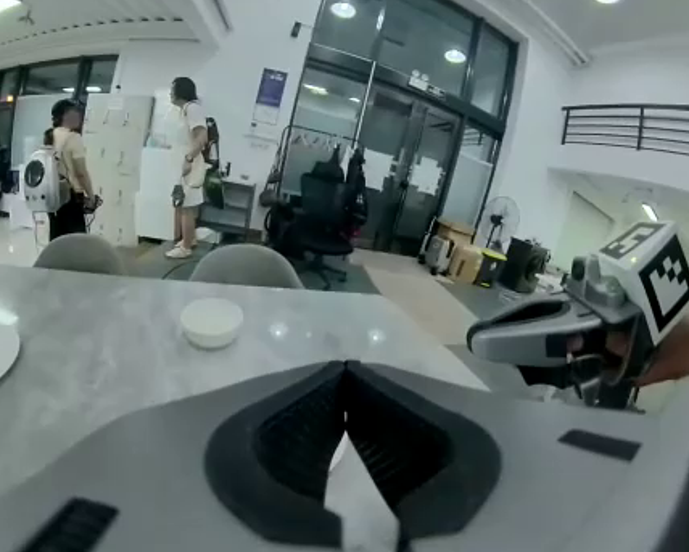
1. I'm trying to tell which is farther from the camera, the point at column 467, row 311 or the point at column 140, row 256.
The point at column 467, row 311.
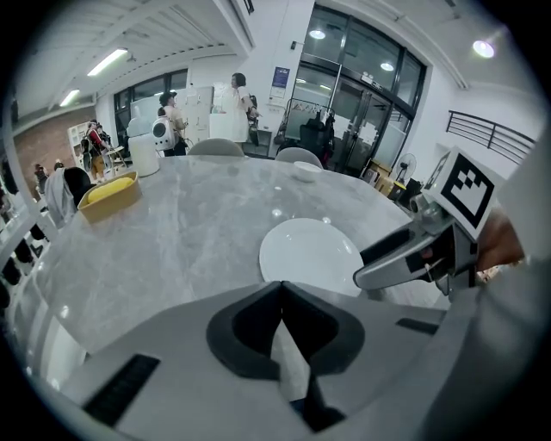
2. I'm trying to tell which is farther from the camera, the point at column 277, row 220 or the point at column 280, row 336.
The point at column 277, row 220.
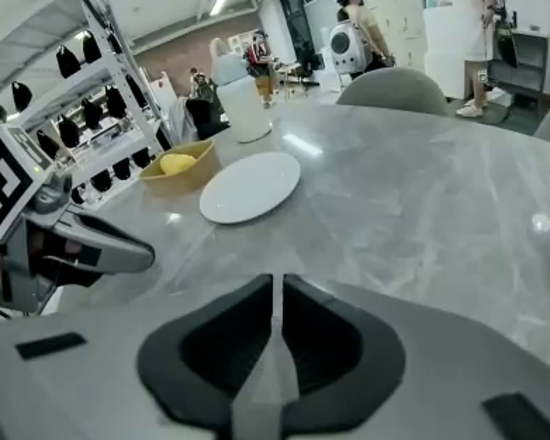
3. I'm trying to tell which is farther from the camera, the point at column 373, row 232 or the point at column 100, row 186.
The point at column 100, row 186.
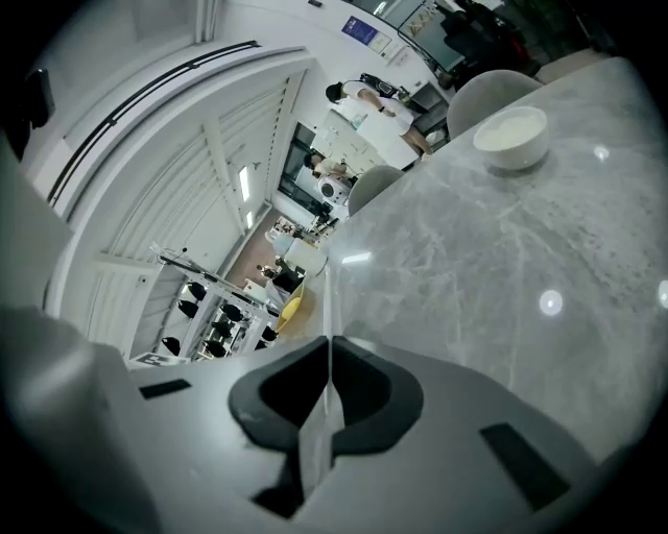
4. I'm trying to tell which is farther from the camera, the point at column 315, row 306 or the point at column 401, row 286.
The point at column 315, row 306.
